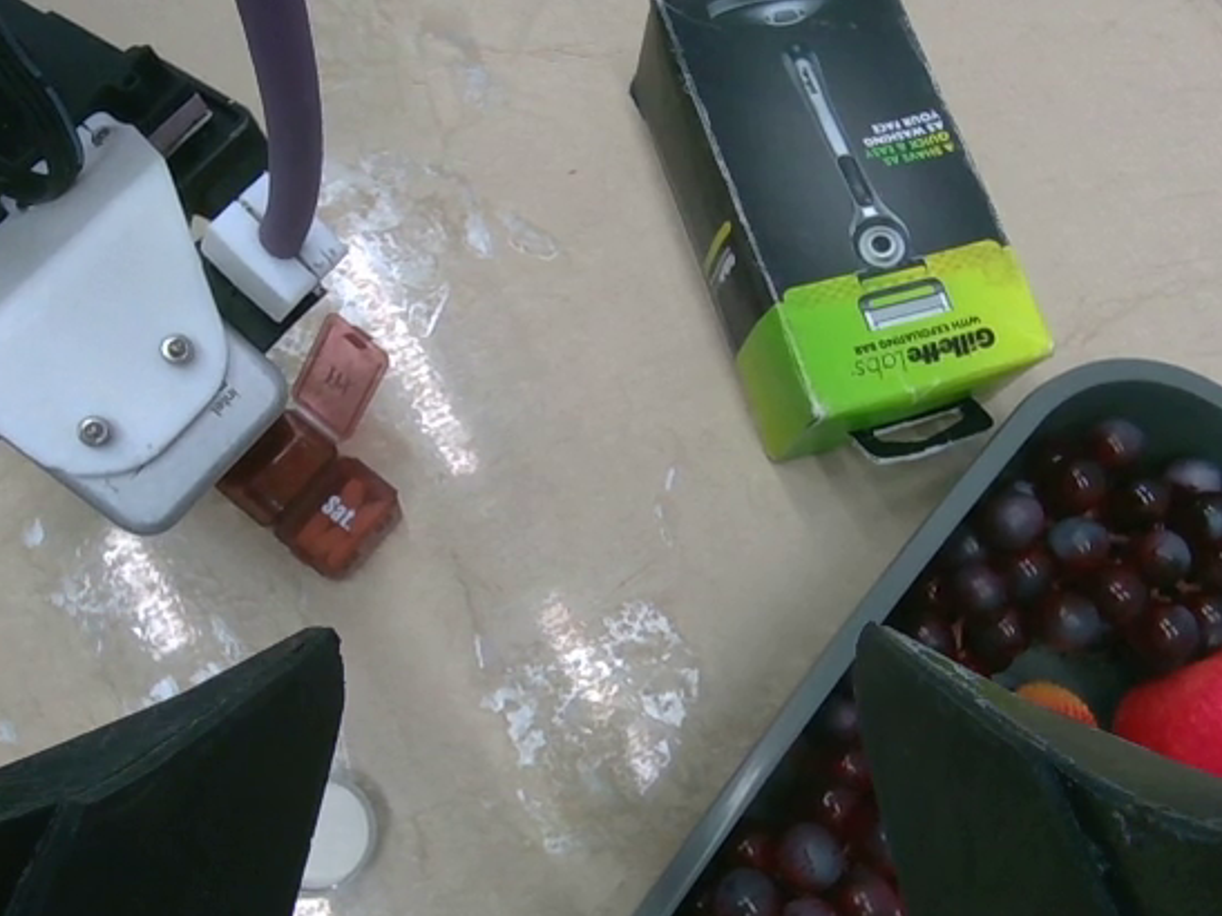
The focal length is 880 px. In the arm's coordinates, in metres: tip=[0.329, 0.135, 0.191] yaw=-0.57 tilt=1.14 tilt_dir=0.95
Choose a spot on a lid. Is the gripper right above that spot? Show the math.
Lid: pixel (336, 383)
Where the gripper would land: (548, 714)
Error right in the picture ≈ -0.078 m
Error up in the picture ≈ 0.111 m
Picture right, in the arm's axes = (cos(yaw), sin(yaw)) = (cos(-0.57), sin(-0.57)) = (0.842, -0.540)
Picture up, in the arm's axes = (-sin(yaw), cos(yaw)) = (0.540, 0.842)
Move = error right × picture right + error up × picture up = -0.078 × (0.842, -0.540) + 0.111 × (0.540, 0.842) = (-0.006, 0.136) m
New position = tip + move = (0.329, 0.135) + (-0.006, 0.136) = (0.323, 0.271) m
Length of the move = √((-0.006)² + 0.136²) = 0.136 m
Lined up (within 0.02 m)? 0.136 ≥ 0.02, so no
